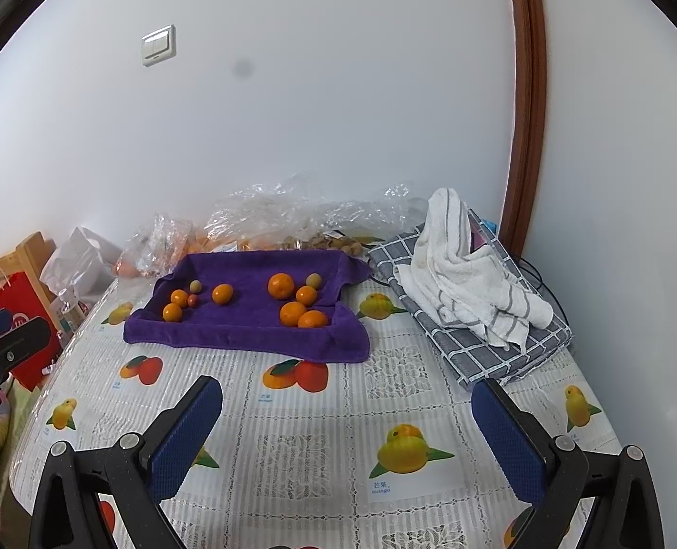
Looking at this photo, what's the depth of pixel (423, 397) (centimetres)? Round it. Looks like 31 centimetres.
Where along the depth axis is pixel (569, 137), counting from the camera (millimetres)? Pixel (569, 137) sits about 386 millimetres away.
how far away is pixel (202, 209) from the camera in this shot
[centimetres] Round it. About 64 centimetres.
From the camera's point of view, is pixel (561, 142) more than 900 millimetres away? No
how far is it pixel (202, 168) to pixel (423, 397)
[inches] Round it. They're about 25 inches apart.
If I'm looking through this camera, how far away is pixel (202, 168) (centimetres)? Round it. About 59 centimetres.
